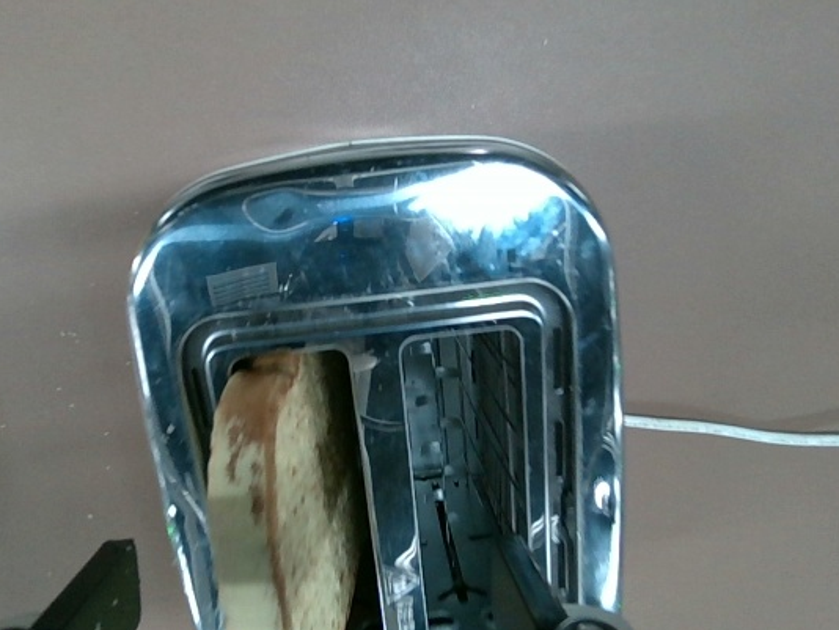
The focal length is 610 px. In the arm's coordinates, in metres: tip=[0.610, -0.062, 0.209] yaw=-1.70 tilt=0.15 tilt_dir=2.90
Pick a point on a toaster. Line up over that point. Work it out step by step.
Toaster: pixel (440, 261)
Where the gripper would land: (319, 515)
Gap right in the image ≈ 0.035 m
Gap up in the image ≈ 0.073 m
Image right, in the arm's axes = (cos(yaw), sin(yaw)) = (cos(-1.70), sin(-1.70)) = (-0.129, -0.992)
Image up, in the arm's axes = (-sin(yaw), cos(yaw)) = (0.992, -0.129)
Move = gap right × image right + gap up × image up = 0.035 × (-0.129, -0.992) + 0.073 × (0.992, -0.129) = (0.068, -0.044) m
New position = tip + move = (0.610, -0.062) + (0.068, -0.044) = (0.678, -0.106) m
Length of the move = √(0.068² + (-0.044)²) = 0.081 m
Lined up to begin with (within 0.02 m)? 0.081 ≥ 0.02, so no
